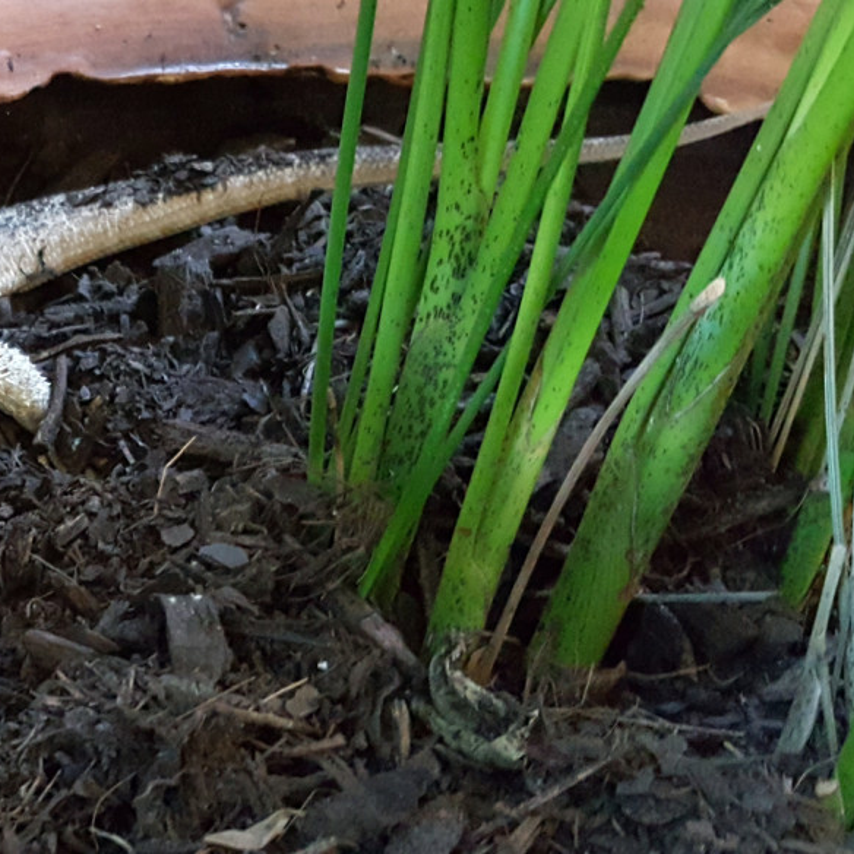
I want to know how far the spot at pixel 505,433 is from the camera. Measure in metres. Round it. about 0.30 m
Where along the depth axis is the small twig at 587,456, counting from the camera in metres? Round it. about 0.29 m
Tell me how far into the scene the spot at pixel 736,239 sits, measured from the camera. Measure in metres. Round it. about 0.29 m
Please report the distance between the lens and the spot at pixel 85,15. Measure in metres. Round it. about 0.41 m
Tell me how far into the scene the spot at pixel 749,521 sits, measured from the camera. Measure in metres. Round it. about 0.36 m
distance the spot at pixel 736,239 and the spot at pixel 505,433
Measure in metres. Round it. about 0.05 m
